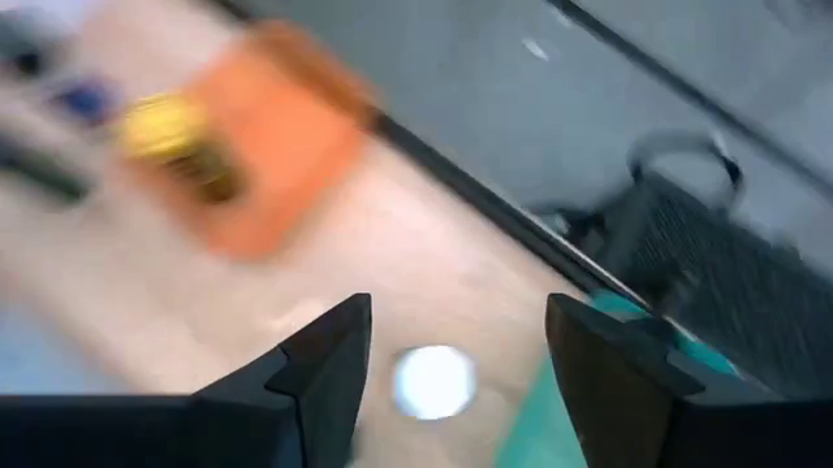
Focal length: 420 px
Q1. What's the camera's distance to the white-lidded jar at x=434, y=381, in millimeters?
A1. 266

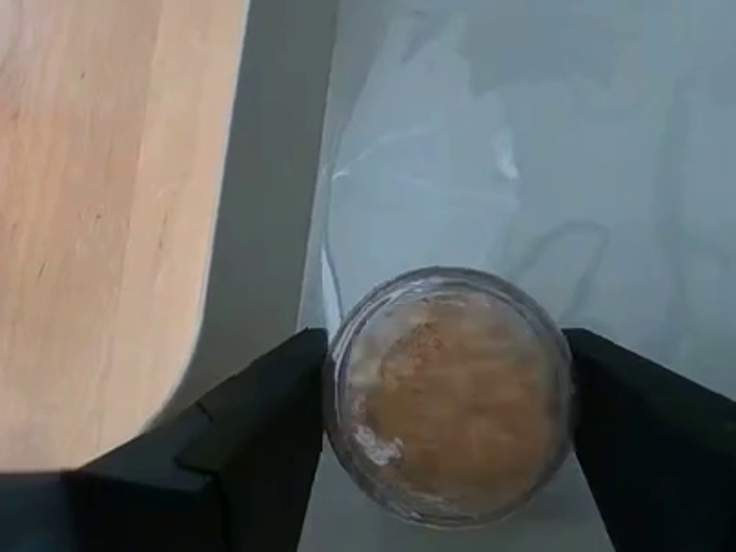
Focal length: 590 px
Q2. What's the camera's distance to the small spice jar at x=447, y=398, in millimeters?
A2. 83

